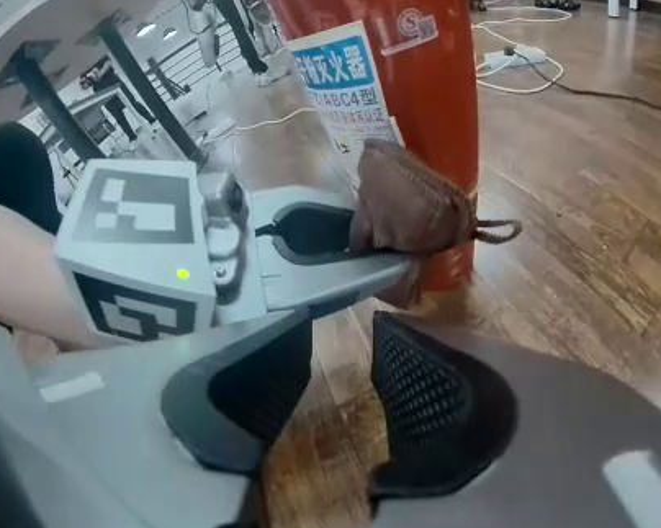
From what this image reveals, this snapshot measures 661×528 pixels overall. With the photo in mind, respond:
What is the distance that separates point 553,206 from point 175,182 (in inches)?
17.49

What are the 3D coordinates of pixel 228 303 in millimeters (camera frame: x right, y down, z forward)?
(-54, 22, 131)

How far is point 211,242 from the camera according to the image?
5.26 inches

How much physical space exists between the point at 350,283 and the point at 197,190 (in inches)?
4.06

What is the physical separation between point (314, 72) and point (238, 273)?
0.12 meters

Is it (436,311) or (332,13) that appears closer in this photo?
(332,13)

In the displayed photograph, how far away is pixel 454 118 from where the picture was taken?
121 millimetres

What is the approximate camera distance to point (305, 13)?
81 mm

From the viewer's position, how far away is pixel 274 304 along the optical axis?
138 mm

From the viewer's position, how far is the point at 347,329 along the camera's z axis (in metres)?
0.34

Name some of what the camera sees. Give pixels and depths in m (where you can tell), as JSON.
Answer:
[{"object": "round table", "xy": [53, 33]}, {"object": "cloth", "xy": [409, 205], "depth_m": 0.128}]

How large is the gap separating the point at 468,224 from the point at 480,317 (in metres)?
0.20

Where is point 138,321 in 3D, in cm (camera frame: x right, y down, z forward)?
(-9.3, 3.2, 10.9)

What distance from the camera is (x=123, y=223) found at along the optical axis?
0.10 metres

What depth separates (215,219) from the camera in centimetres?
14.1

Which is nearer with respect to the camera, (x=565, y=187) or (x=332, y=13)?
(x=332, y=13)

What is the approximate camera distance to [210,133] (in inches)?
44.18

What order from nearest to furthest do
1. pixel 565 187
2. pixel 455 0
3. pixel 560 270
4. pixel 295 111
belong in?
pixel 455 0, pixel 560 270, pixel 565 187, pixel 295 111
